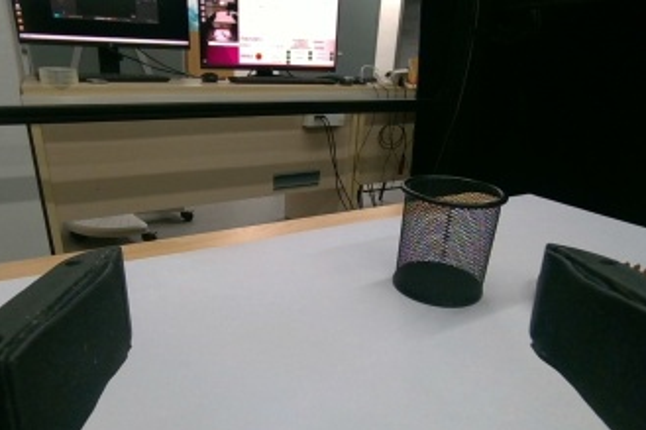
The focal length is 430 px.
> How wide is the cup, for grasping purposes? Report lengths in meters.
0.074 m
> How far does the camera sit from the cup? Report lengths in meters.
0.351 m
